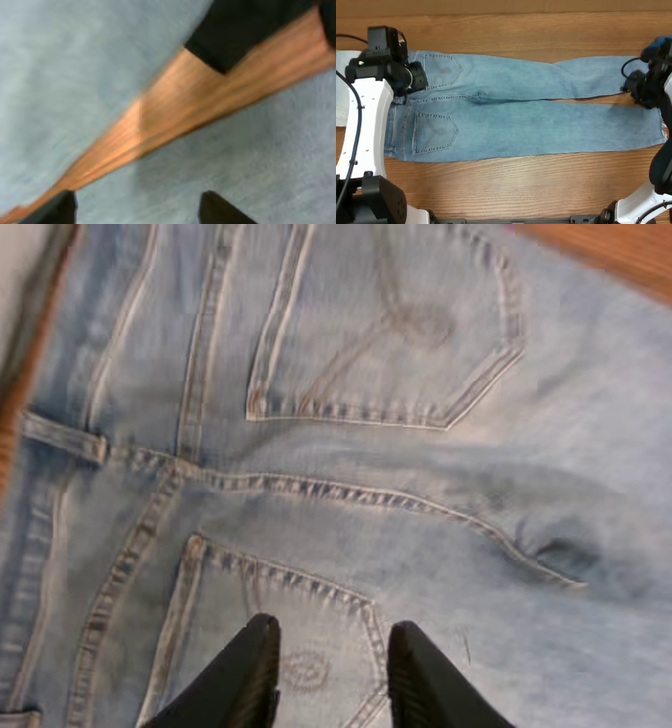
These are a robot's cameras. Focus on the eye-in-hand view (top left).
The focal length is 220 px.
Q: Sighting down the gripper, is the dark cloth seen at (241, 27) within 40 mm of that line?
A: no
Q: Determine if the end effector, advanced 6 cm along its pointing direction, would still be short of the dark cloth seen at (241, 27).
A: yes
